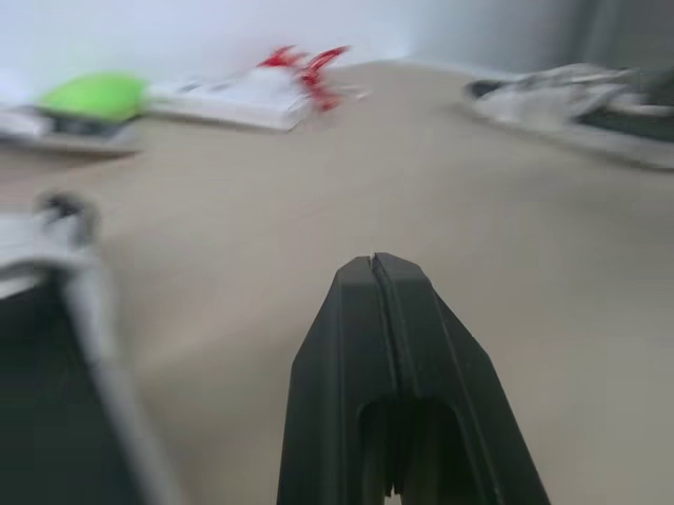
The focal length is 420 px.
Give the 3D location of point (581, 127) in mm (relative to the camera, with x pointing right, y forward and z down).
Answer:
(251, 421, -129)

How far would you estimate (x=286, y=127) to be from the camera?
45.4cm

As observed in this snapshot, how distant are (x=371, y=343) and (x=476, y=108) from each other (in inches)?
19.85

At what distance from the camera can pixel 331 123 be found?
492mm

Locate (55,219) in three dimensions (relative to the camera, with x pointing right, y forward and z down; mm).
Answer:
(-140, 202, -16)

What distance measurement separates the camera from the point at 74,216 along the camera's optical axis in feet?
0.68

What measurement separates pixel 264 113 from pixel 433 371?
0.43 meters

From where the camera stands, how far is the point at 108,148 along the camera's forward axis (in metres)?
0.37

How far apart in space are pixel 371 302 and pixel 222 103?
0.44 metres

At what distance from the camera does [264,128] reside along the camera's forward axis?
0.46m

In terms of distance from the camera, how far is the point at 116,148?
372 millimetres

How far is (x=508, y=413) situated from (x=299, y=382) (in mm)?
31

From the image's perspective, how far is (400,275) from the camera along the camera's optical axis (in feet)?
0.25

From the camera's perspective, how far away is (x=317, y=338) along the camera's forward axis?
0.07 m

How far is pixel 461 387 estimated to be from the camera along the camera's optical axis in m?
0.06

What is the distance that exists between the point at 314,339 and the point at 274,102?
17.00 inches

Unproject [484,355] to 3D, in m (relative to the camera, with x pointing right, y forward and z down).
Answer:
(0.023, 0.066, 0.016)
